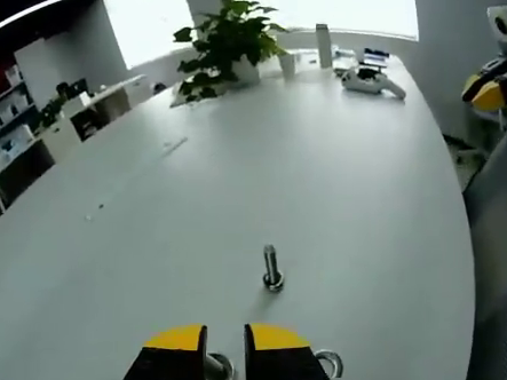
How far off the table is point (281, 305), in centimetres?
It's 0.0 centimeters up.
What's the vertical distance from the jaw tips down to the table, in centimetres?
The tips are 9.9 centimeters up.
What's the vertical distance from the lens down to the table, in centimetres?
The camera is at 21.7 centimeters.
